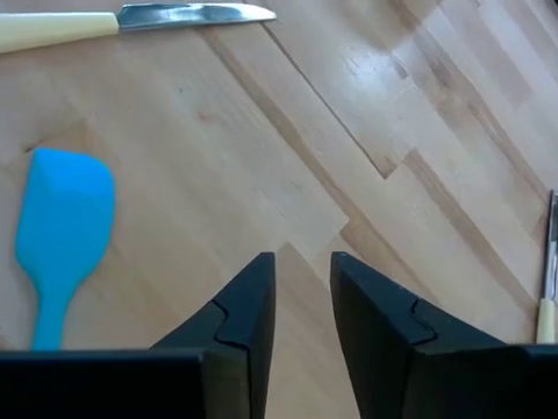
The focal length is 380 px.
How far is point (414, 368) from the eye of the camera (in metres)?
0.061

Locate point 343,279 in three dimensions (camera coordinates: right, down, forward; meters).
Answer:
(0.016, 0.017, 0.094)

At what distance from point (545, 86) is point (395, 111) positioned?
21.2 cm

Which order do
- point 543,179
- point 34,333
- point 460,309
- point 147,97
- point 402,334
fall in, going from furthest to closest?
point 543,179, point 460,309, point 147,97, point 34,333, point 402,334

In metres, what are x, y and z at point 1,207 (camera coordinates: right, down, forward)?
(-0.127, -0.001, 0.170)

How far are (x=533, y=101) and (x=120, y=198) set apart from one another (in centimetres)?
38.5

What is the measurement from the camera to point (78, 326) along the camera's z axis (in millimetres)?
173

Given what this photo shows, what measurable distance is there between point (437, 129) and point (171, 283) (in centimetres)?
23.5

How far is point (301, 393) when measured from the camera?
211 millimetres

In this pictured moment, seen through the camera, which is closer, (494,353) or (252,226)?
(494,353)

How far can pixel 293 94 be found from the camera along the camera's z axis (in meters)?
0.251

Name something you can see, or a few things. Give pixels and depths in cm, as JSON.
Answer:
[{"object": "teal spatula", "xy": [61, 233], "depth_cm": 17.3}]

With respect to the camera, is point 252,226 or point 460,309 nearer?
point 252,226

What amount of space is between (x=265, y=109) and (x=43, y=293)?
0.158 metres

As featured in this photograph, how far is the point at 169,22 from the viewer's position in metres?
0.221

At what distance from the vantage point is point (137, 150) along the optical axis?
0.202m

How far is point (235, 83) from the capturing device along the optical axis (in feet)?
0.771

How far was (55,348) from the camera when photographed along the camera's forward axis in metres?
0.170
